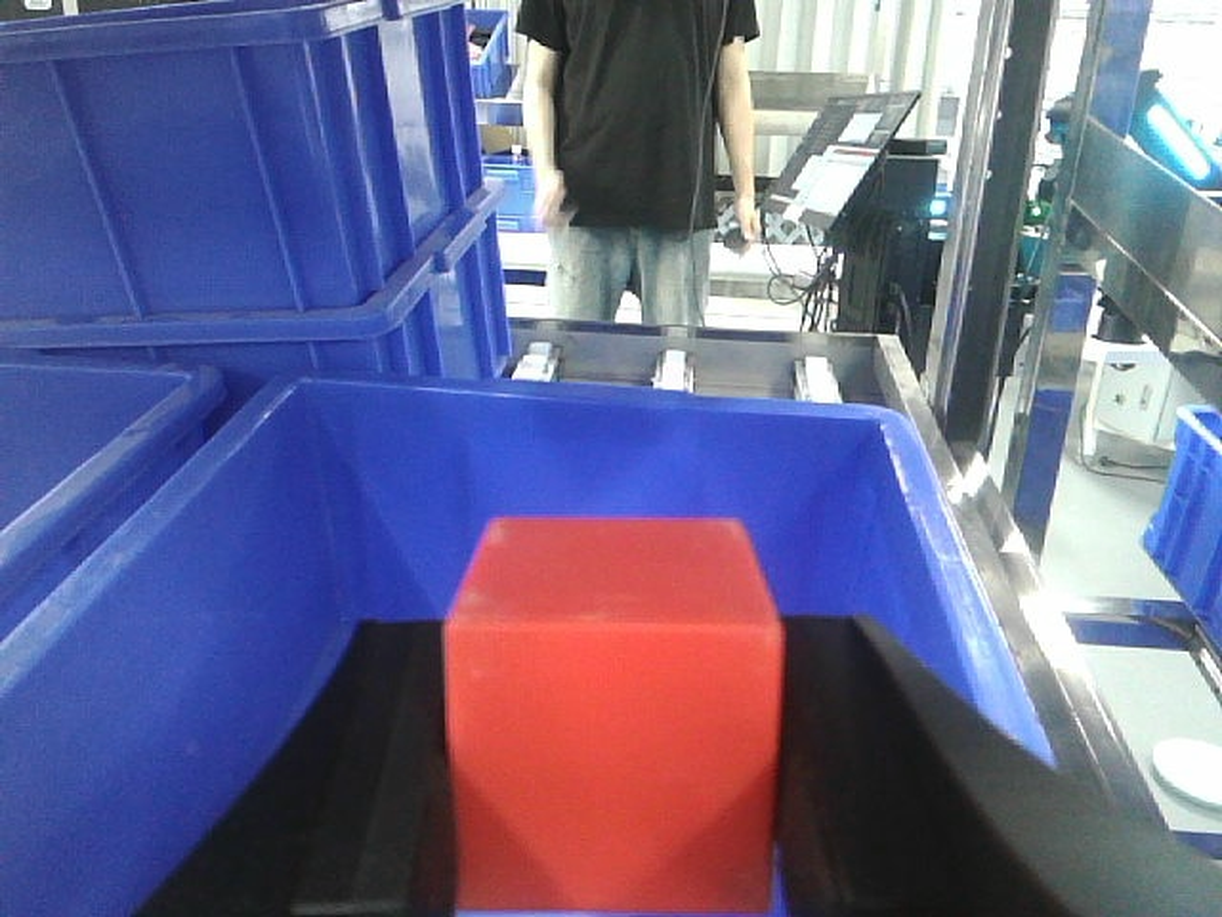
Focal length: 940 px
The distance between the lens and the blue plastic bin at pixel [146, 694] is 15.4 inches.
